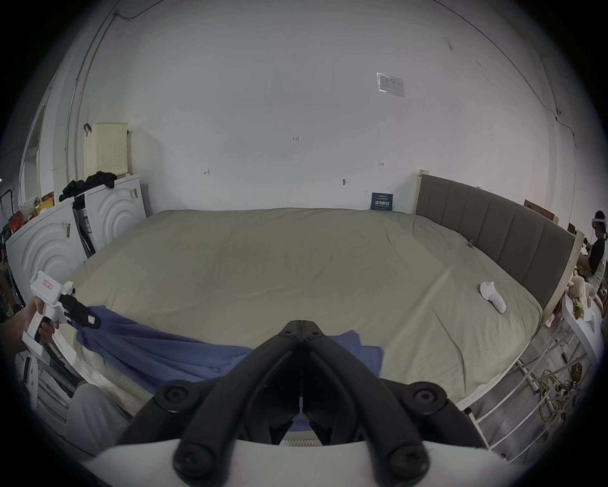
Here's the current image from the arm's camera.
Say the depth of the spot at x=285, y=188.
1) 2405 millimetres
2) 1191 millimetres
2)
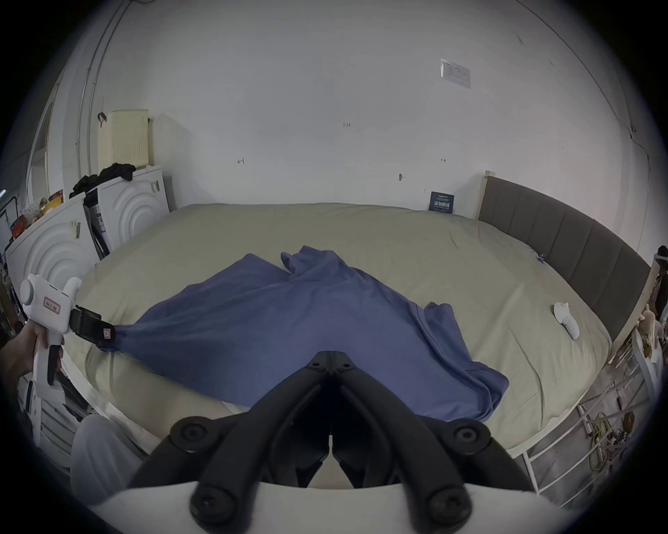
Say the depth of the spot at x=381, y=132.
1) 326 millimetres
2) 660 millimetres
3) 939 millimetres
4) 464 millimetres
3)
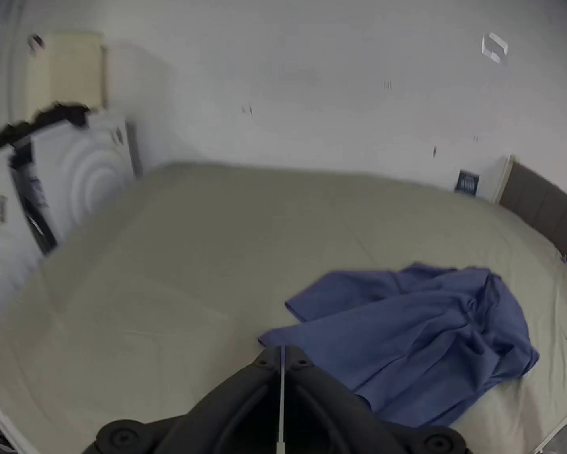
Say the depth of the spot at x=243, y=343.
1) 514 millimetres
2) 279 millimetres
2)
